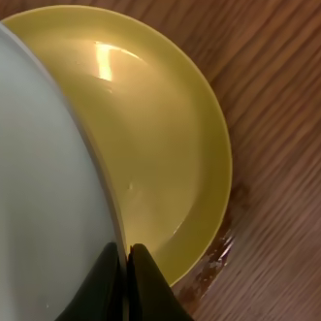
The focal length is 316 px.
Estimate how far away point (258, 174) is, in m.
0.196
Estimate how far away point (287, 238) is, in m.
0.201
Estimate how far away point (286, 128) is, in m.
0.192
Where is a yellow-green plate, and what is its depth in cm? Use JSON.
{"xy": [156, 137], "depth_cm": 19.6}
